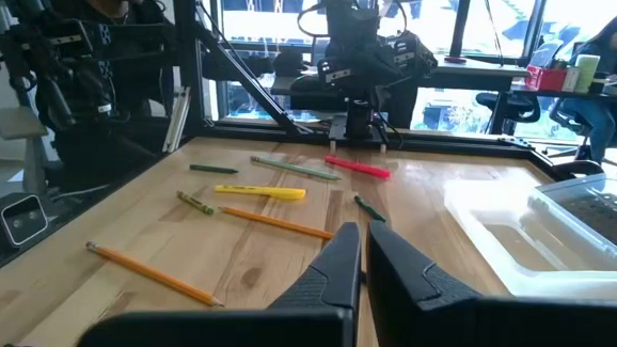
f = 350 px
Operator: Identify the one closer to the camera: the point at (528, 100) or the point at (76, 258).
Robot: The point at (76, 258) is nearer the lens.
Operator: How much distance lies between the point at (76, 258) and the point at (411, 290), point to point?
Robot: Roughly 0.41 m.
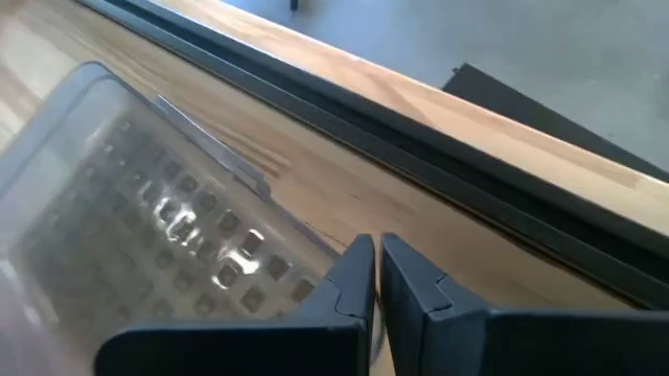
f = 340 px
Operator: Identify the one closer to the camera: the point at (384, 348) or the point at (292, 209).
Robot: The point at (384, 348) is nearer the lens.
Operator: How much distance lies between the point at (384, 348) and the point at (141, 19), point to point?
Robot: Roughly 0.25 m.
